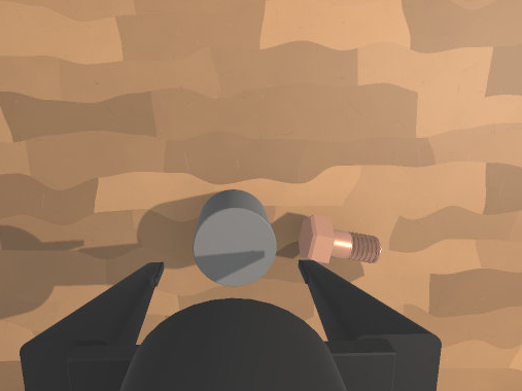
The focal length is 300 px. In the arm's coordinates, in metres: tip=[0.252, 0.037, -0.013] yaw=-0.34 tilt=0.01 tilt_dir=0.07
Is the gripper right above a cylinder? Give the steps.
Cylinder: pixel (234, 239)
Going straight down, the gripper lands at: (230, 246)
Error right in the image ≈ 0.001 m
Error up in the image ≈ 0.005 m
Image right, in the arm's axes = (cos(yaw), sin(yaw)) = (cos(-0.34), sin(-0.34)) = (0.943, -0.333)
Image up, in the arm's axes = (-sin(yaw), cos(yaw)) = (0.333, 0.943)
Move = error right × image right + error up × image up = 0.001 × (0.943, -0.333) + 0.005 × (0.333, 0.943) = (0.003, 0.004) m
Target = tip + move = (0.252, 0.037) + (0.003, 0.004) = (0.255, 0.041) m
Distance to move = √(0.003² + 0.004²) = 0.005 m
Lined up (within 0.02 m)? 0.005 < 0.02, so yes
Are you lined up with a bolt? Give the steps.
Bolt: pixel (335, 243)
Going straight down, the gripper lands at: (230, 246)
Error right in the image ≈ 0.072 m
Error up in the image ≈ -0.008 m
Image right, in the arm's axes = (cos(yaw), sin(yaw)) = (cos(-0.34), sin(-0.34)) = (0.943, -0.333)
Image up, in the arm's axes = (-sin(yaw), cos(yaw)) = (0.333, 0.943)
Move = error right × image right + error up × image up = 0.072 × (0.943, -0.333) + (-0.008) × (0.333, 0.943) = (0.065, -0.032) m
Target = tip + move = (0.252, 0.037) + (0.065, -0.032) = (0.317, 0.005) m
Distance to move = √(0.065² + (-0.032)²) = 0.072 m
Lined up (within 0.02 m)? 0.072 ≥ 0.02, so no
